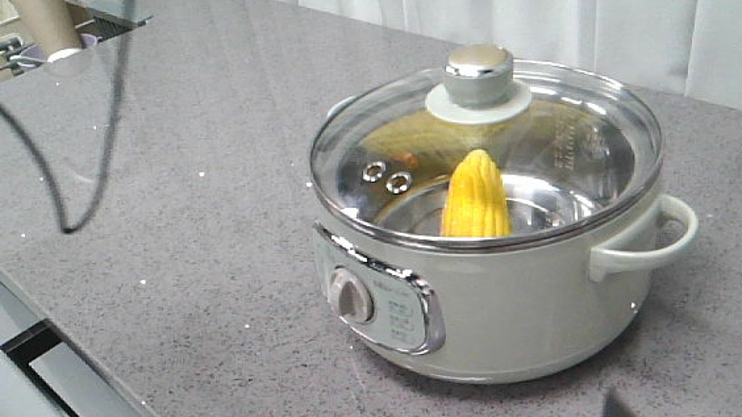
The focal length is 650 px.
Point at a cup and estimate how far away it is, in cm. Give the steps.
Location: (46, 20)
Edge pixels: (25, 28), (68, 12)
Span in the image = sqrt((68 - 25)**2 + (28 - 12)**2) = 46 px
Physical span ~ 7.7 cm
Distance from the camera = focal length * physical span / span in the image = 650 * 7.7 / 46 = 108.8 cm
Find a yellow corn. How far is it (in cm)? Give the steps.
Location: (475, 199)
Edge pixels: (447, 193), (505, 193)
Span in the image = 505 - 447 = 58 px
Physical span ~ 4.3 cm
Distance from the camera = focal length * physical span / span in the image = 650 * 4.3 / 58 = 48.2 cm
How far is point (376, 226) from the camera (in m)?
0.383
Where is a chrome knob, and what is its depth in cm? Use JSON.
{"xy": [478, 67], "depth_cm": 40.3}
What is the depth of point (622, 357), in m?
0.468
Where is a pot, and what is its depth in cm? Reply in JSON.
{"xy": [486, 303], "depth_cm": 38.2}
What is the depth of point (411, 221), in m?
0.504
